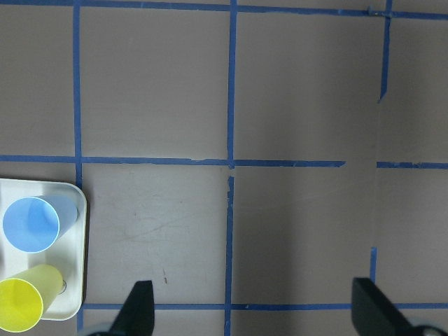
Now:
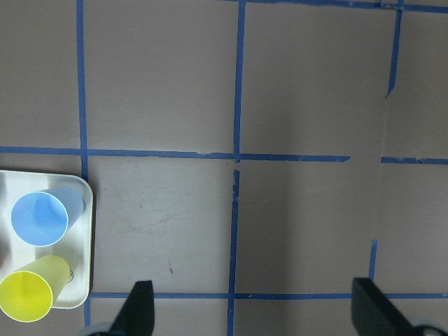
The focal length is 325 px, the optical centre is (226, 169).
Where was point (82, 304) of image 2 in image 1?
[74, 316]
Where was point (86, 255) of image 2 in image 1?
[79, 265]
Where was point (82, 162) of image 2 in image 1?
[76, 169]
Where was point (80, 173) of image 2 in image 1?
[74, 181]
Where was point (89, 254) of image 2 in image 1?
[82, 263]
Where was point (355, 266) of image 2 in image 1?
[355, 274]
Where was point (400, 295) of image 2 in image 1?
[403, 305]
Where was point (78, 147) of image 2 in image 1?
[73, 155]
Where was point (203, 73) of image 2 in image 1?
[196, 81]
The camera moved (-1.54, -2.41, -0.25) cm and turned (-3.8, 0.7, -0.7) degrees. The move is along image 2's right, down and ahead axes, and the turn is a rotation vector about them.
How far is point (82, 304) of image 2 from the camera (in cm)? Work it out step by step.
Match in image 1: (74, 316)
Lens distortion: small
With the camera's turn undone = (74, 316) rotated by (3.8, -0.7, 0.7) degrees = (72, 290)
Disparity in y = 290 - 304 = -14 px
Pixels from centre = 290 - 169 = 121 px
Depth = (focal length * move down - pixels from centre * move ahead) / disparity = (325 * (-2.41) - 121 * (-0.25)) / (-14) = (-783.25 - (-30.25)) / (-14) = -753 / (-14) = 53.8 cm
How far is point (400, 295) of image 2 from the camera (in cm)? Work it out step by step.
Match in image 1: (403, 305)
Lens distortion: small
With the camera's turn undone = (403, 305) rotated by (3.8, -0.7, 0.7) degrees = (392, 282)
Disparity in y = 282 - 295 = -13 px
Pixels from centre = 282 - 169 = 113 px
Depth = (focal length * move down - pixels from centre * move ahead) / disparity = (325 * (-2.41) - 113 * (-0.25)) / (-13) = (-783.25 - (-28.25)) / (-13) = -755 / (-13) = 58.1 cm
